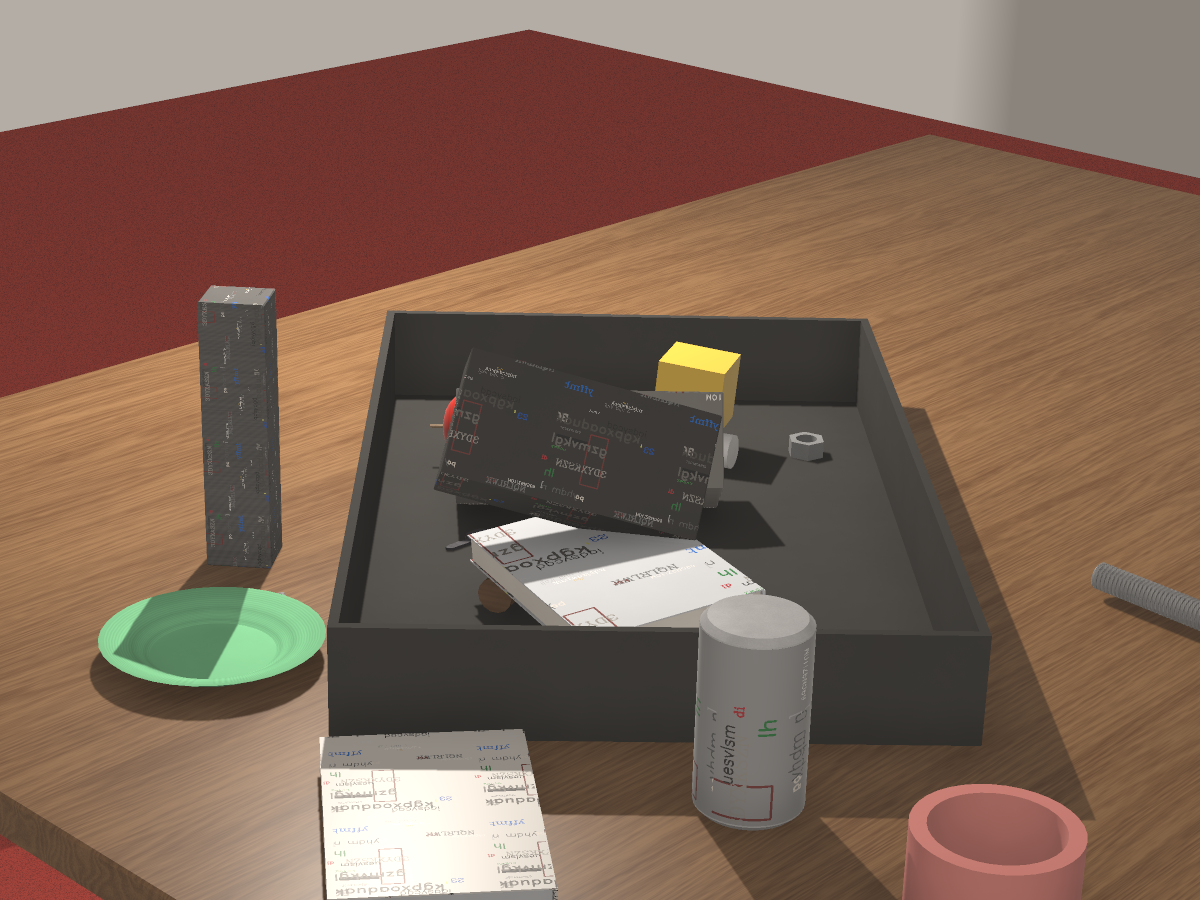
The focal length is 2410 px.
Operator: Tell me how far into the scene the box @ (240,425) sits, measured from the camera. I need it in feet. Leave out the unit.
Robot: 5.4
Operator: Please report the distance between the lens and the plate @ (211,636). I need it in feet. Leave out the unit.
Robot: 5.2
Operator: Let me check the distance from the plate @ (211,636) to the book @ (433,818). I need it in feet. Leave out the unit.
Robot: 1.0
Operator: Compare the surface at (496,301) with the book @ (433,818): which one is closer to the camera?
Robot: book @ (433,818)
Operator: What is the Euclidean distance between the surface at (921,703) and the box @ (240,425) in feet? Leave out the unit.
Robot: 1.7
